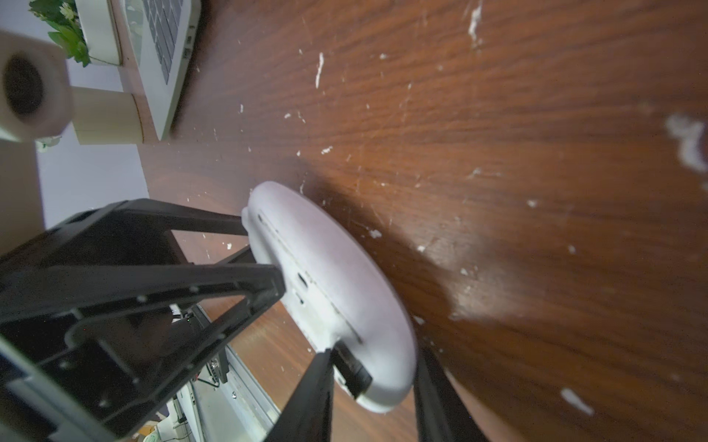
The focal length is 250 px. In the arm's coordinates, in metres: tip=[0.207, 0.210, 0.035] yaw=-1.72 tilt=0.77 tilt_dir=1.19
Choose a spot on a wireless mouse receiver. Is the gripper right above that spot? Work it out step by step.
Wireless mouse receiver: at (351, 367)
Going straight down, the gripper lands at: (366, 364)
Offset right in the picture ≈ 0.000 m
Offset up in the picture ≈ 0.003 m
Picture right, in the arm's axes = (cos(yaw), sin(yaw)) = (cos(-1.72), sin(-1.72)) = (-0.149, -0.989)
Picture up, in the arm's axes = (-sin(yaw), cos(yaw)) = (0.989, -0.149)
Move = offset right * picture right + offset up * picture up = 0.000 * (-0.149, -0.989) + 0.003 * (0.989, -0.149) = (0.003, 0.000) m
Goal = tip + move = (0.207, 0.210) + (0.003, 0.000) = (0.210, 0.210) m
Length of the move = sqrt(0.003^2 + 0.000^2) = 0.003 m
Lined up (within 0.02 m)? 0.003 < 0.02, so yes
